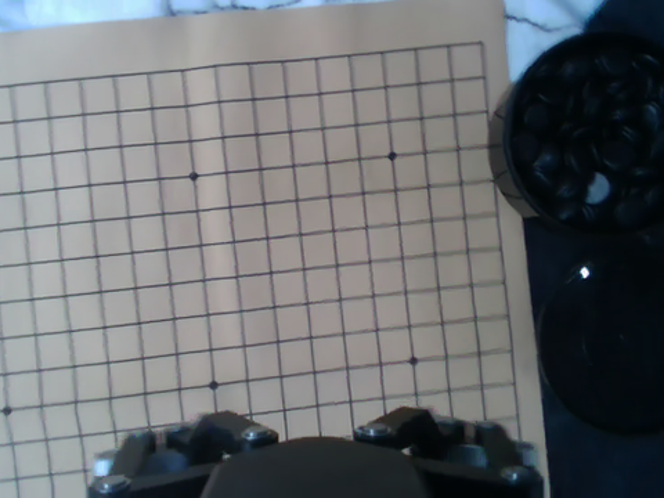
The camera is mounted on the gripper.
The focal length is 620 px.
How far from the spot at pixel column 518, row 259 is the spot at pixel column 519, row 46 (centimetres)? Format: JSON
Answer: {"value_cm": 14.5}
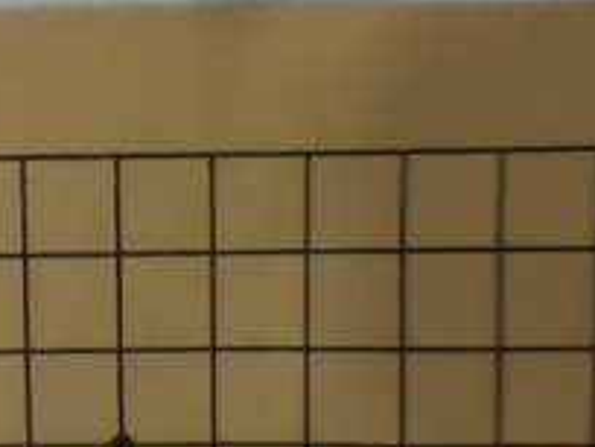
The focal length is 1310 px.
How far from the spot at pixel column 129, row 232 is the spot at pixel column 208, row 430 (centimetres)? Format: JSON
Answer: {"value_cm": 5.2}
